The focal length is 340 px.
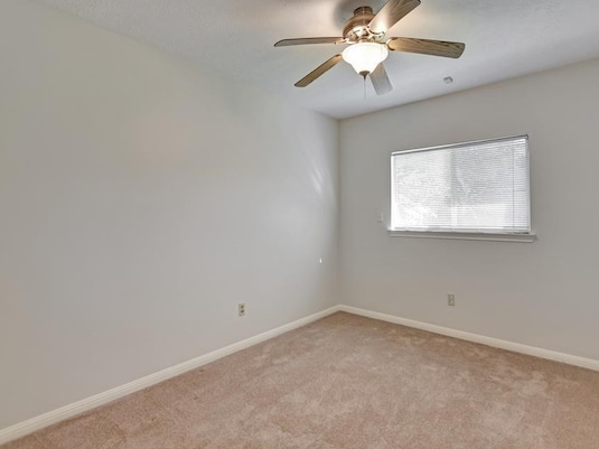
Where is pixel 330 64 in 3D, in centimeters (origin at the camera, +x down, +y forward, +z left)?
(-99, 202, -20)

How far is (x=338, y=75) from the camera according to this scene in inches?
111

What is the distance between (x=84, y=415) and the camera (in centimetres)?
216

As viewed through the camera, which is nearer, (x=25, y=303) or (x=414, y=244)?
(x=25, y=303)

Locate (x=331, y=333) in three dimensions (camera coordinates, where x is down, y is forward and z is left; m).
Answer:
(1.09, 3.42, -0.34)

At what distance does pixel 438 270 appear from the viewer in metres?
3.31

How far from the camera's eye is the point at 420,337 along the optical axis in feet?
10.6

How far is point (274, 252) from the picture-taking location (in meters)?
3.39

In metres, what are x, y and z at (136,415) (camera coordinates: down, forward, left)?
(1.15, 2.14, 0.98)

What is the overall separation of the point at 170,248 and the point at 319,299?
1.90 m

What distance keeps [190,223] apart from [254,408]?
1.42m

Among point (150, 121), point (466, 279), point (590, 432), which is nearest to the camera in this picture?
point (590, 432)

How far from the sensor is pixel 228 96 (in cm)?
297

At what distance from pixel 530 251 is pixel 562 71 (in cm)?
150

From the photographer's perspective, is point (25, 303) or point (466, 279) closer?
point (25, 303)

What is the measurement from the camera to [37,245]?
6.69ft

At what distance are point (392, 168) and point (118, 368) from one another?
306 cm

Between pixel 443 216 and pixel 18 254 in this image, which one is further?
pixel 443 216

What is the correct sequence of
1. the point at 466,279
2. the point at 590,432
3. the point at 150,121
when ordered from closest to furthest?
the point at 590,432 → the point at 150,121 → the point at 466,279

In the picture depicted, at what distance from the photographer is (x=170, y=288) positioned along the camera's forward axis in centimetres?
264

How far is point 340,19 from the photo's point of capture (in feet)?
6.55

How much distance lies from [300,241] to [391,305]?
1.23 m

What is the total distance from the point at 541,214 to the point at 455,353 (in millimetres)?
1382
